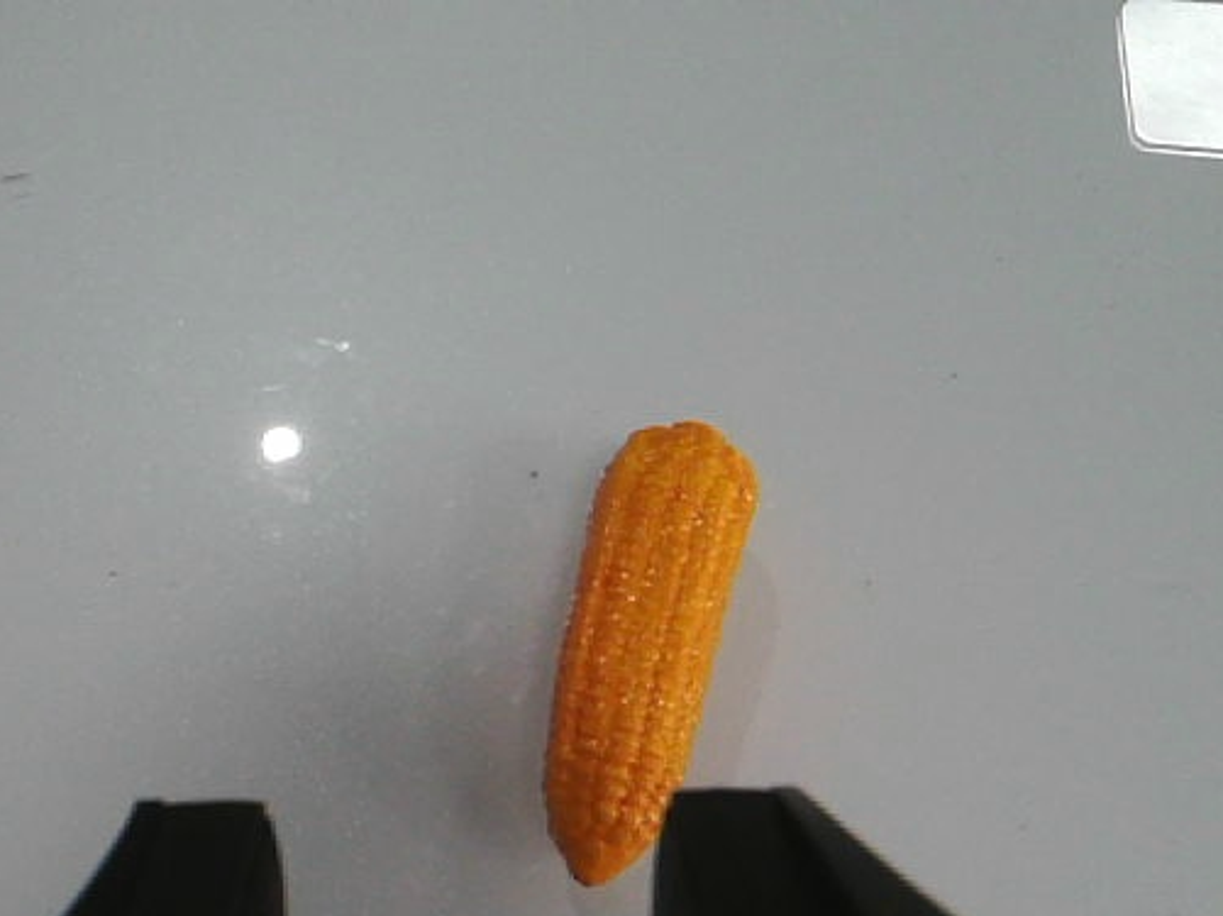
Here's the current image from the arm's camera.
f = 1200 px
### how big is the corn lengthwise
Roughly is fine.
5 in

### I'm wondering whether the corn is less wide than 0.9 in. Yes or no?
no

